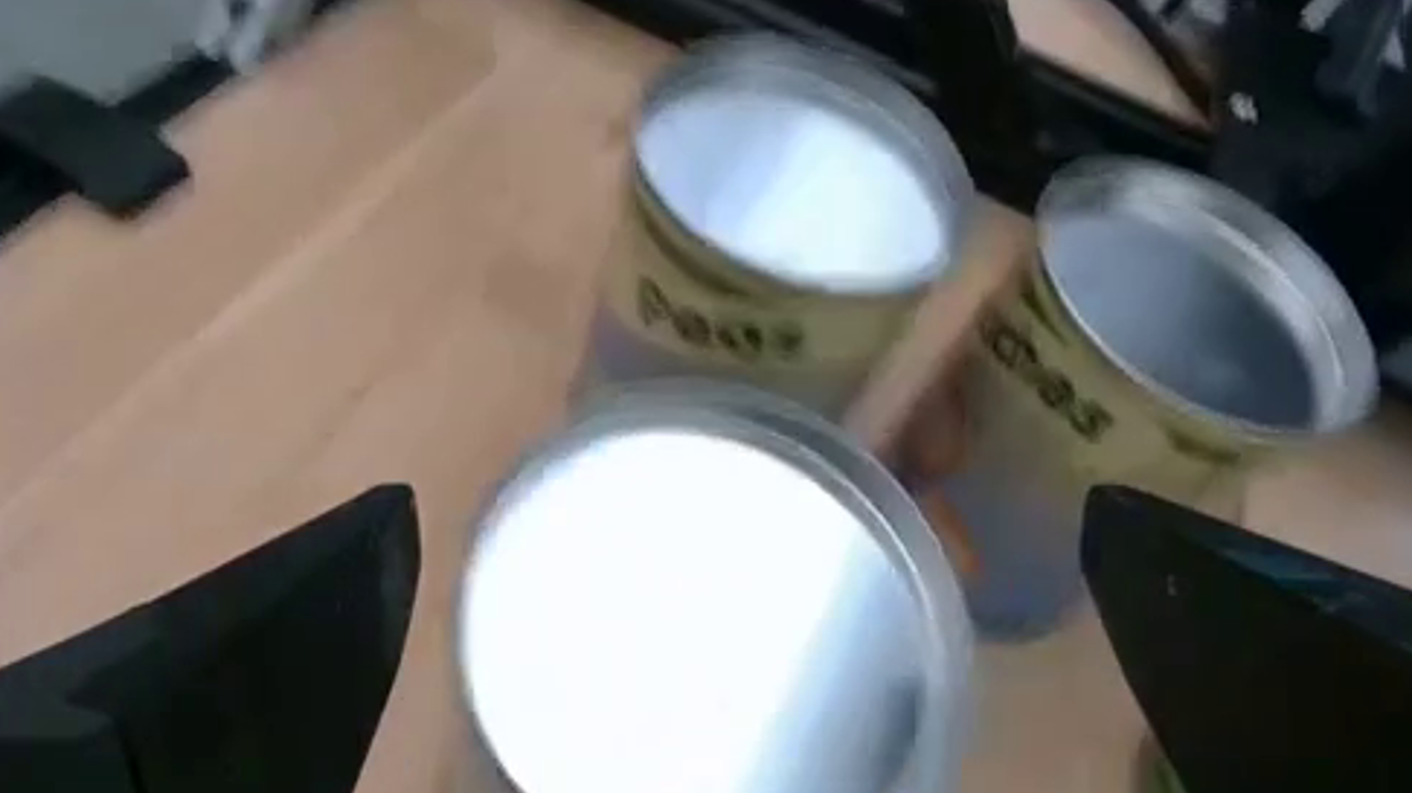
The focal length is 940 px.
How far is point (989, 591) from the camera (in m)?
0.220
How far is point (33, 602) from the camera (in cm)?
19.3
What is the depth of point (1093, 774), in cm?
21.4
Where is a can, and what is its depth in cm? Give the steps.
Location: (719, 631)
Edges: (457, 627), (968, 627)
Apparent span = 968 − 457 = 511 px
Physical span ≈ 6.6 cm
Depth = focal length × physical span ÷ apparent span = 940 × 6.6 ÷ 511 = 12.1 cm
